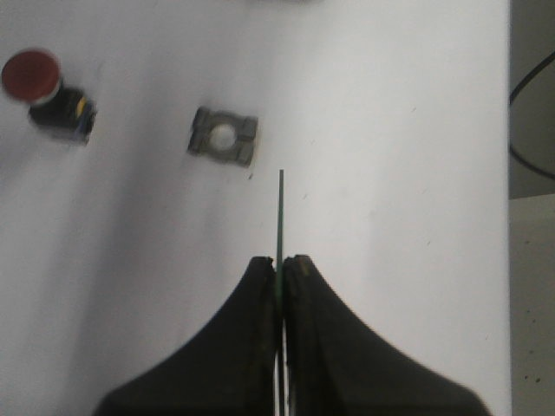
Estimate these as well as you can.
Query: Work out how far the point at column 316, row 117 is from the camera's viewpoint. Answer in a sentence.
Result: The point at column 316, row 117 sits about 37.1 cm away.
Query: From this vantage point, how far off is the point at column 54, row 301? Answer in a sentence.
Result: The depth is 31.9 cm.
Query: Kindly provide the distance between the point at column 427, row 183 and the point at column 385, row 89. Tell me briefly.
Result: 9.2 cm or so.
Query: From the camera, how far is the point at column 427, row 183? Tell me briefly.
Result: Roughly 35.2 cm from the viewpoint.
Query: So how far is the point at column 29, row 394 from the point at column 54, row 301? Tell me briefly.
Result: Approximately 6.4 cm.
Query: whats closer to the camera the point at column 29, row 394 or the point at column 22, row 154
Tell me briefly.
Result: Looks like the point at column 29, row 394.
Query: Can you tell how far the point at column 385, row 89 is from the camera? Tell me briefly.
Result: Roughly 38.0 cm from the viewpoint.
